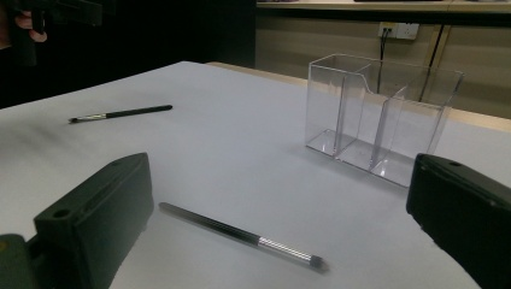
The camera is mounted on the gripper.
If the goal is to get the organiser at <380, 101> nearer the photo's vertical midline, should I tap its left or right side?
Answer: right
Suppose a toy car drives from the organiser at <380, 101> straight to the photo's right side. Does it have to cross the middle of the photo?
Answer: no
